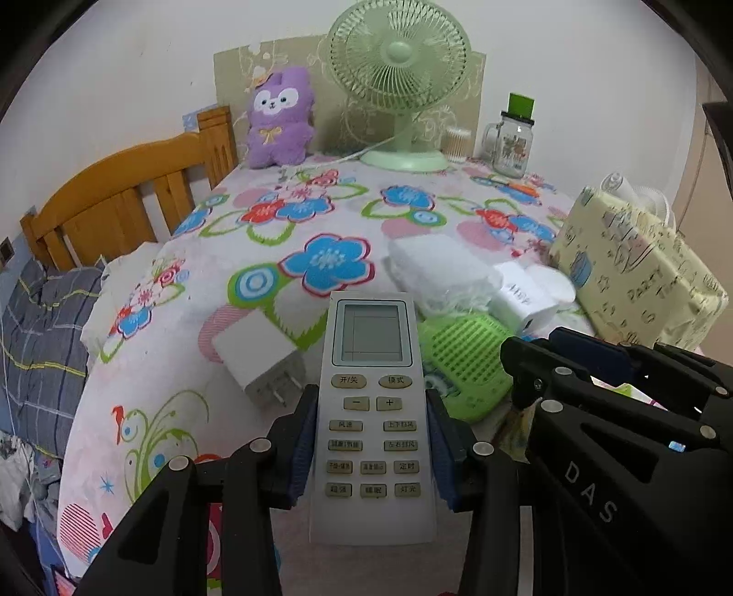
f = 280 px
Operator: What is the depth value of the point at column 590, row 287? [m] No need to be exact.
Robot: I'd estimate 0.20 m.
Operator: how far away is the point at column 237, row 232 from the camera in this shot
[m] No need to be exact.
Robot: Approximately 0.28 m.
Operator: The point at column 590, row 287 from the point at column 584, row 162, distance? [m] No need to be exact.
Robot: ~0.73 m
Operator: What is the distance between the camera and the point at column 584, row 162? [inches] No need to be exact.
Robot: Maybe 22 in.
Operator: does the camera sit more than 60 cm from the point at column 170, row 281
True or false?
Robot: false
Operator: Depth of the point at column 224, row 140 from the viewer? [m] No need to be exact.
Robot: I'd say 0.44 m.
